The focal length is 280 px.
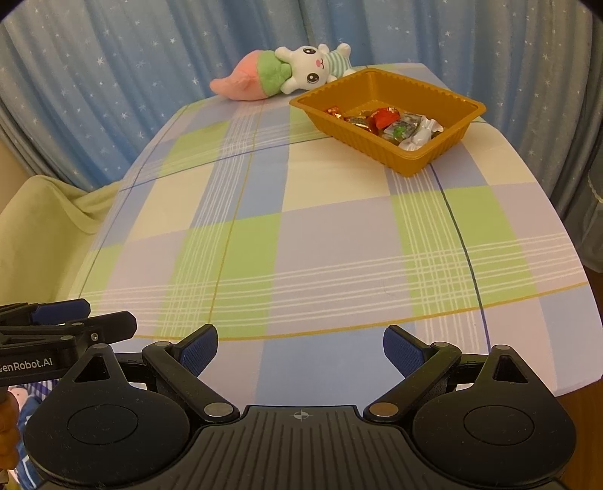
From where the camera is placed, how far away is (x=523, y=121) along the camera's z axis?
0.82 m

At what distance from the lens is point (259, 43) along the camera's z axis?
2.399ft

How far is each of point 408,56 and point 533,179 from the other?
61.3 centimetres

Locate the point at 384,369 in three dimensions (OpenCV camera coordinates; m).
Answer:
(0.076, 0.098, 0.234)

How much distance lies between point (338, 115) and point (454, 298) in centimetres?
37.4

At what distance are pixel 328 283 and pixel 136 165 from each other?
61.2 centimetres

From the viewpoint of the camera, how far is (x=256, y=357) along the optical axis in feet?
0.89

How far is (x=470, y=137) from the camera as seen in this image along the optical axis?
0.39 metres

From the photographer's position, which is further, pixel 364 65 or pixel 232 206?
pixel 364 65

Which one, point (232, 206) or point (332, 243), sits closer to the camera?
point (332, 243)

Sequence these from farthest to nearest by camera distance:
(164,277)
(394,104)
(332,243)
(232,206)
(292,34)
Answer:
(292,34) > (394,104) > (232,206) > (164,277) > (332,243)

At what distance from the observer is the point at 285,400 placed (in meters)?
0.24

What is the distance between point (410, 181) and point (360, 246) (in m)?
0.13

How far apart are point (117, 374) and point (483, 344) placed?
276 millimetres

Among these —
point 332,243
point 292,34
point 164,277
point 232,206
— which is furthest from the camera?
point 292,34

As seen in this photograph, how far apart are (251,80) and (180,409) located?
0.69m

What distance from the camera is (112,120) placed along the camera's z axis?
861 mm

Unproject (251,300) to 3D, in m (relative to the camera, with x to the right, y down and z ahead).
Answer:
(-0.055, 0.044, 0.311)

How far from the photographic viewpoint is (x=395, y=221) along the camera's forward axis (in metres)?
0.33

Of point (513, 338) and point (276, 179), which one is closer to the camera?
point (513, 338)

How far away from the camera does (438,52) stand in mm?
678

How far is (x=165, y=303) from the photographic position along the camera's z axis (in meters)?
0.34

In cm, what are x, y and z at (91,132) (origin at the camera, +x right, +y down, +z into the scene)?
(-92.8, -57.3, 90.1)
